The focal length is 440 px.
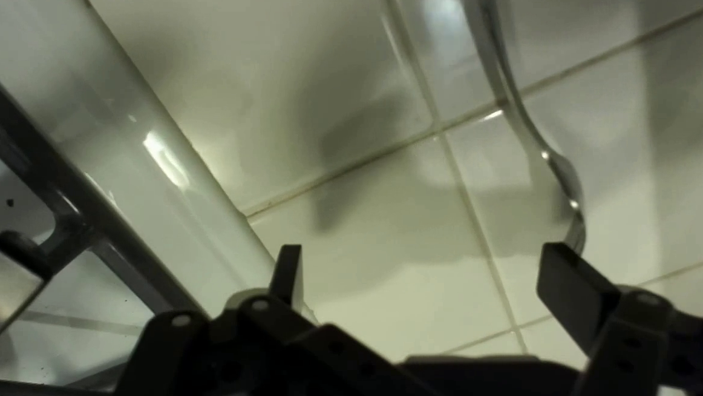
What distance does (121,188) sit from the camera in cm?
16.4

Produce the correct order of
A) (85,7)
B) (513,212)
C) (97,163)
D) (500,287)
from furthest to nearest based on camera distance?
(500,287) → (513,212) → (97,163) → (85,7)

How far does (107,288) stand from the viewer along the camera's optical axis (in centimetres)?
22.8

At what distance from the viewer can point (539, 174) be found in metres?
0.17

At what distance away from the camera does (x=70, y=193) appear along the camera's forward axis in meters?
0.16

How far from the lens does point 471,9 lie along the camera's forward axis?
0.454 ft

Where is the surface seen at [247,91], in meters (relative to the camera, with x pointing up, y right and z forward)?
(0.035, -0.034, 0.146)

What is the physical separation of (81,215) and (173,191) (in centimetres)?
3.6

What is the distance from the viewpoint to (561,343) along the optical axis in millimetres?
222

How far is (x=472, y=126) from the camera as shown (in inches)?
6.26

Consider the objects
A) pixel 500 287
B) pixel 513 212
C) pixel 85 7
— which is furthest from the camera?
pixel 500 287

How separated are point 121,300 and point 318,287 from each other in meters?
0.12

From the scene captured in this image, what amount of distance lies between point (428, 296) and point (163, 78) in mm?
138

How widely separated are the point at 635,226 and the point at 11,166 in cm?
23.9

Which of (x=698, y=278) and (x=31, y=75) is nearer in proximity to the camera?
(x=31, y=75)

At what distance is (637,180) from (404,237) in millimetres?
92

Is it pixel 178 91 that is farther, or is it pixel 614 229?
pixel 614 229

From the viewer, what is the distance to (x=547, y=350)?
223 mm

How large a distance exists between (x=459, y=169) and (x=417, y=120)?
0.03 metres

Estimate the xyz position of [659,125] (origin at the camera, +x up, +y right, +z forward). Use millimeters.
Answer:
(26, 111, 164)

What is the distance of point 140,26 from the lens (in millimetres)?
134

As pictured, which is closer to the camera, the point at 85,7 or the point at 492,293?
the point at 85,7

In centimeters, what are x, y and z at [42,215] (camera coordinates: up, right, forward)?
(-0.8, -14.4, 20.3)
